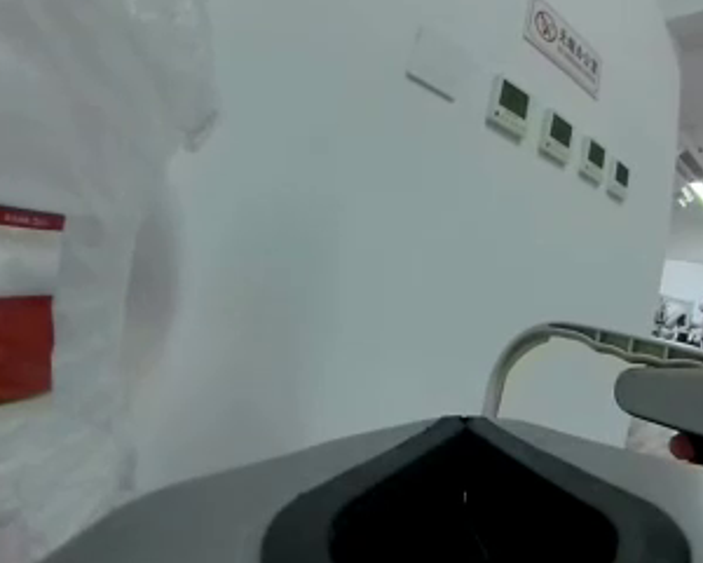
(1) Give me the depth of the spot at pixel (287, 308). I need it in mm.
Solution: The depth is 442 mm.
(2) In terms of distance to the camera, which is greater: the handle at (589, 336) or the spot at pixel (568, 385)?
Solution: My answer is the spot at pixel (568, 385).
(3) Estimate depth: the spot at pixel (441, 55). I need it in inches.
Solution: Around 17.9 in.
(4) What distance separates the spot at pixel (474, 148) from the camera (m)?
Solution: That's 0.500 m.
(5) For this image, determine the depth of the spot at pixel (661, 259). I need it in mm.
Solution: Roughly 811 mm.
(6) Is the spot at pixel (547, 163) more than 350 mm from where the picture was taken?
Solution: yes
